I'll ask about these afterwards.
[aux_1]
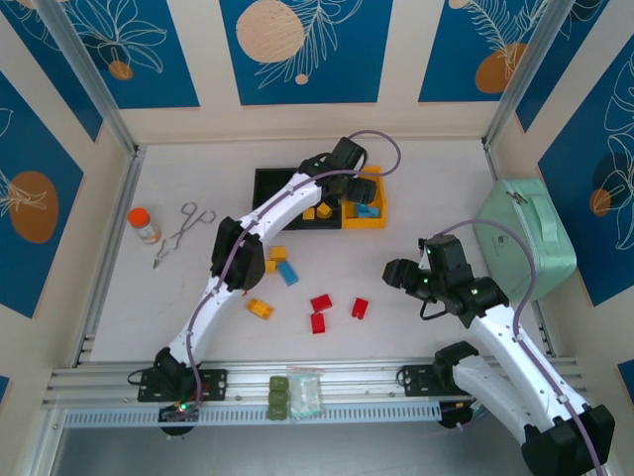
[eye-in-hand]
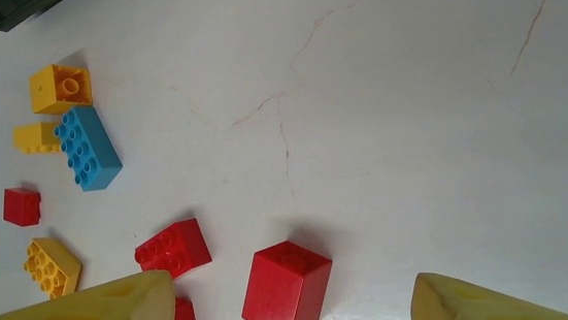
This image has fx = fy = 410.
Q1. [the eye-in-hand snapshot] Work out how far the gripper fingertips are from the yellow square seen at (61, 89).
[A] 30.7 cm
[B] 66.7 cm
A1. A

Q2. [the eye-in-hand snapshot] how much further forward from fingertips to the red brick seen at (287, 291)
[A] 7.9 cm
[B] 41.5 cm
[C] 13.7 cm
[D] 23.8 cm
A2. A

